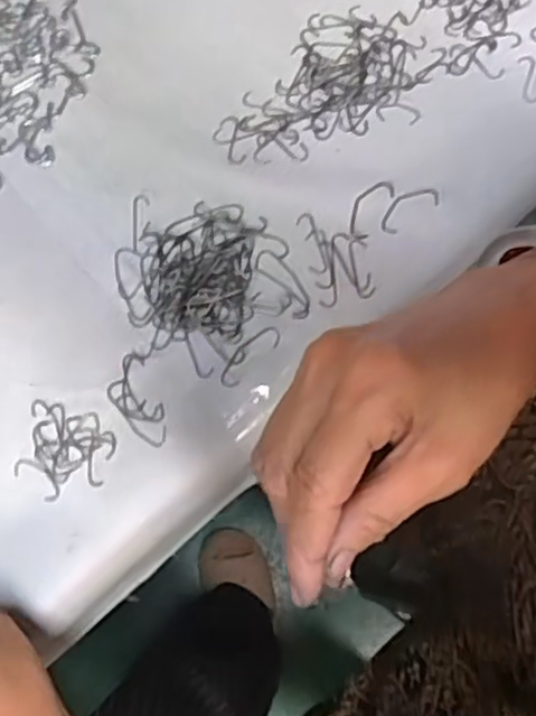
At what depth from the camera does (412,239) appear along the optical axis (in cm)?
47.0

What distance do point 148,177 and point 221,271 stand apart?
8.2 centimetres

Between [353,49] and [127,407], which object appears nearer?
[127,407]

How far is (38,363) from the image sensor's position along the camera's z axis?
44.7 centimetres

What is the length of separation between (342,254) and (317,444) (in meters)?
0.248

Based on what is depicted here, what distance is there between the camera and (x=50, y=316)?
45.4 centimetres

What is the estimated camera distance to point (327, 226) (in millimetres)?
470

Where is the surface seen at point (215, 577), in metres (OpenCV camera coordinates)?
(-0.079, 0.320, 1.089)

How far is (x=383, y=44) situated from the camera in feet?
1.645

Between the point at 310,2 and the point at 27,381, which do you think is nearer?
the point at 27,381

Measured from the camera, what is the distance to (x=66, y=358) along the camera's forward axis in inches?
17.63

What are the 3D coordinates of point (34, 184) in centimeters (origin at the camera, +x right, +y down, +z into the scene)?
(-15.7, -11.7, 47.0)

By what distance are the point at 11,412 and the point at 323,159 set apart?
10.20 inches

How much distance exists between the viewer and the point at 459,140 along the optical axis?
0.487 meters

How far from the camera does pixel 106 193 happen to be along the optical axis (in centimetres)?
46.8

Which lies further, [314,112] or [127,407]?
[314,112]

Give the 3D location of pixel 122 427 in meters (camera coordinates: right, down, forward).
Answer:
(-0.088, 0.042, 0.437)

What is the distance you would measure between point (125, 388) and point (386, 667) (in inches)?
12.26

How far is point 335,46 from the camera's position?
0.503 m

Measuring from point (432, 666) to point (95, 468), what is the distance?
0.280 m

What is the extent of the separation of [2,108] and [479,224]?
13.02 inches
